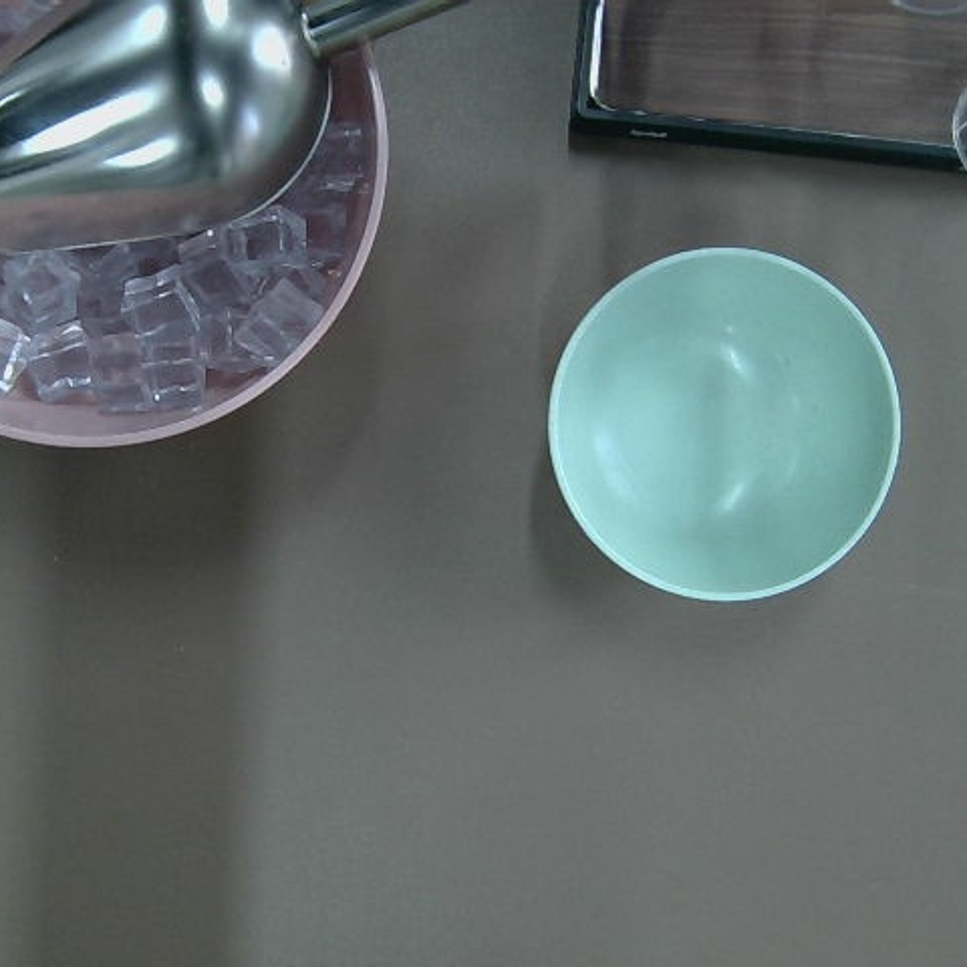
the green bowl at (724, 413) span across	13.4 cm.
